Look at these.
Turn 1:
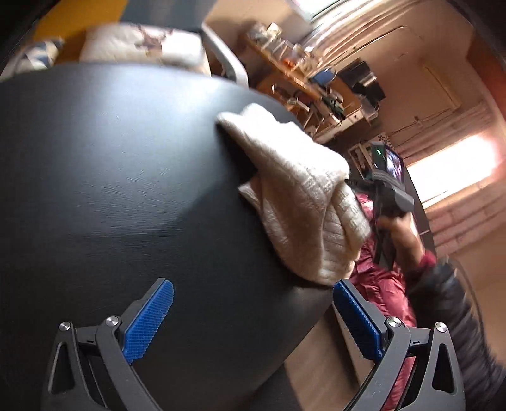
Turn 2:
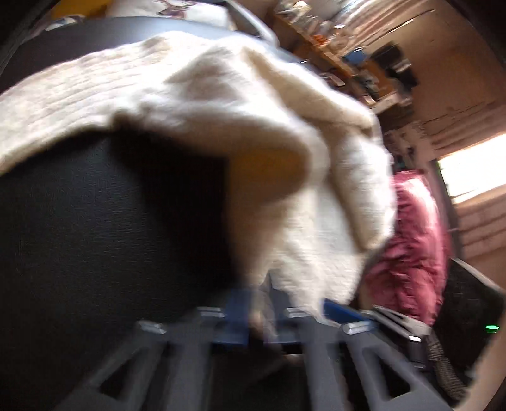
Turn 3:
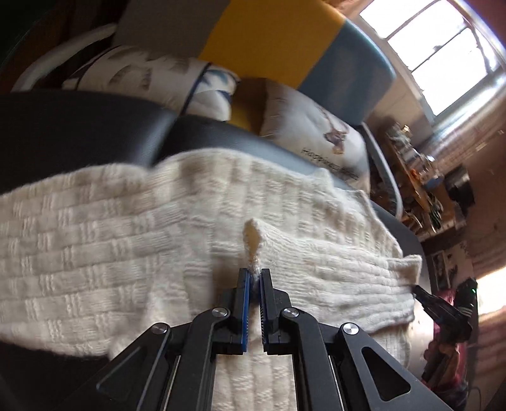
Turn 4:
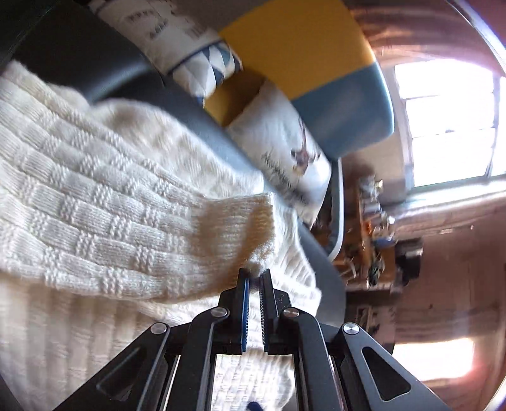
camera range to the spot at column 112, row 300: 4 in.
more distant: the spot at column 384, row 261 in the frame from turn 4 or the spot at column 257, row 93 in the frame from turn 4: The spot at column 384, row 261 in the frame from turn 4.
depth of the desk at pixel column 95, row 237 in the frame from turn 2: 3 in.
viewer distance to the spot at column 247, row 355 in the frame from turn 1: 7 in.
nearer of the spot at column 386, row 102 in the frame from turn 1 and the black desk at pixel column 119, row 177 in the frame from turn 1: The black desk at pixel column 119, row 177 in the frame from turn 1.
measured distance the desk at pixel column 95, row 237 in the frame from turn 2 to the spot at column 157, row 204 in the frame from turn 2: 2 in.
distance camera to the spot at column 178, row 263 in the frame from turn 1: 7 in.
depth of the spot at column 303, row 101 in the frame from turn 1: 43 in.
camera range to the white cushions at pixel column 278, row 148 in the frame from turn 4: 22 in.
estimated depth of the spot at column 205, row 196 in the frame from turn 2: 5 in.
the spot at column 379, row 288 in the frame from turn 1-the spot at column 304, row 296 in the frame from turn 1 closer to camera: The spot at column 304, row 296 in the frame from turn 1.
